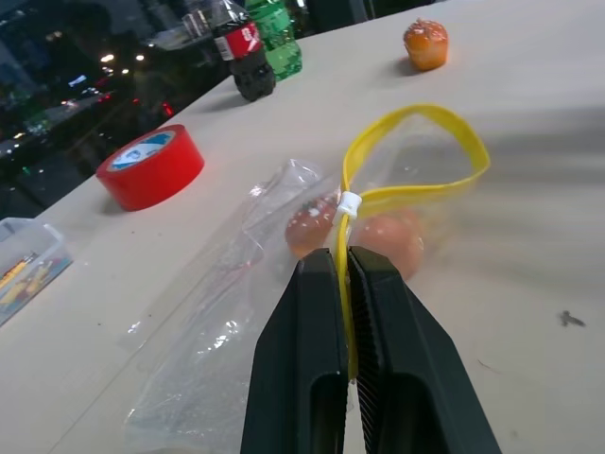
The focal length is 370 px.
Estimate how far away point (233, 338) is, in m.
0.196
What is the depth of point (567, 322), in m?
0.141
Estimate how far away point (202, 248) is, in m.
0.279
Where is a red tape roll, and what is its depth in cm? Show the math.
Position in the image: (163, 161)
Endpoints: (110, 193), (194, 144)
Apparent span = √((194 − 110)² + (193 − 144)²) = 97 px
True span ≈ 10.3 cm
Distance = focal length × true span / apparent span = 370 × 10.3 / 97 = 39.3 cm
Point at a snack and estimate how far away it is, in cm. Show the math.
Position in the image: (425, 38)
Endpoints: (418, 19), (436, 66)
Apparent span = √((436 − 418)² + (66 − 19)²) = 50 px
True span ≈ 5.2 cm
Distance = focal length × true span / apparent span = 370 × 5.2 / 50 = 38.5 cm
